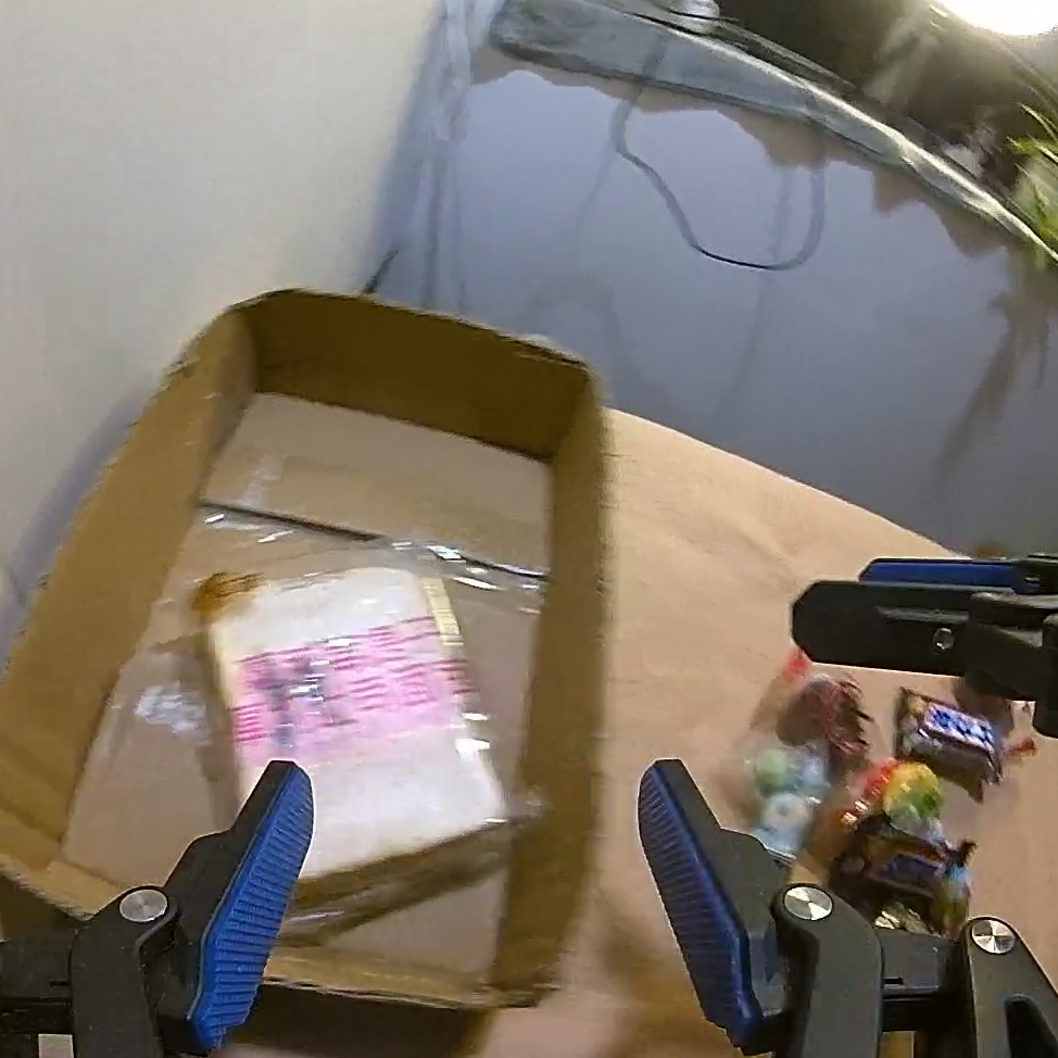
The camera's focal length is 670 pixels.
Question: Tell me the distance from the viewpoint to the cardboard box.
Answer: Around 12.2 inches.

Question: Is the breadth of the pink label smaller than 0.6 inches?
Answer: Nope.

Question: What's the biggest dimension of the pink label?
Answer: Around 2.8 inches.

